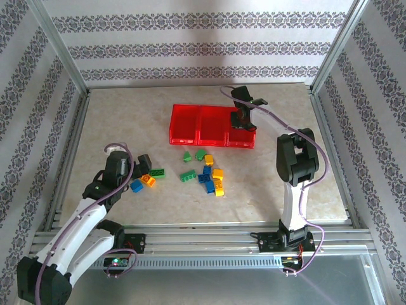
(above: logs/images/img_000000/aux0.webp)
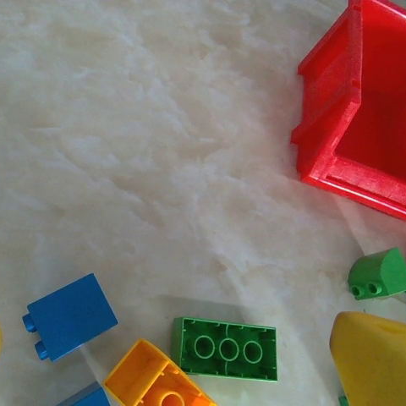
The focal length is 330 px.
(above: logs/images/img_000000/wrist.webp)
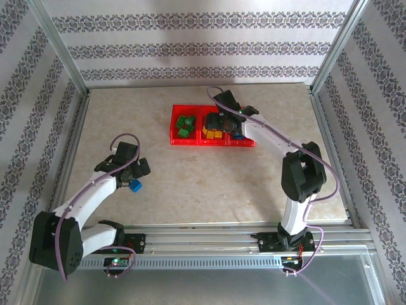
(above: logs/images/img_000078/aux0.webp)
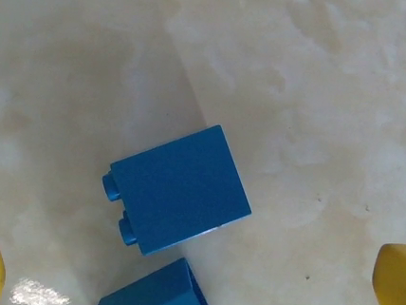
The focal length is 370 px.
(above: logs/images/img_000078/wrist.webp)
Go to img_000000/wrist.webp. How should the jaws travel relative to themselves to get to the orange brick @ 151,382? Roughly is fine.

Approximately 1 cm left, 8 cm down and 4 cm forward.

